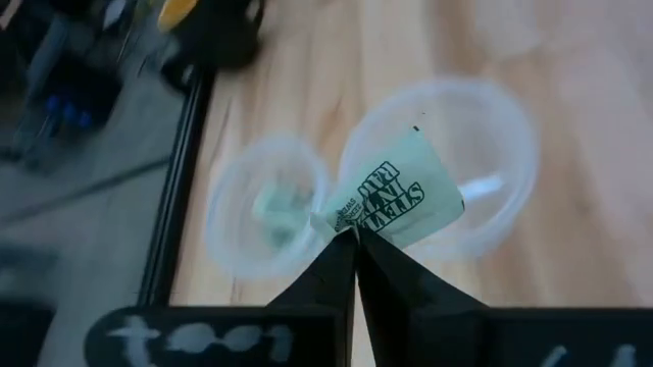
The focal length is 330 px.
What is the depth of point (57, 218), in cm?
253.2
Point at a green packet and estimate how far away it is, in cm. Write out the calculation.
Location: (400, 199)
Edges: (360, 169), (411, 243)
Size in pixels = √((411 − 360)² + (243 − 169)²) = 90 px
Actual size ≈ 3.1 cm
Depth = focal length × actual size ÷ size in pixels = 330 × 3.1 ÷ 90 = 11.4 cm
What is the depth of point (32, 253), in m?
2.522
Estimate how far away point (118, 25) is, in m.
3.173
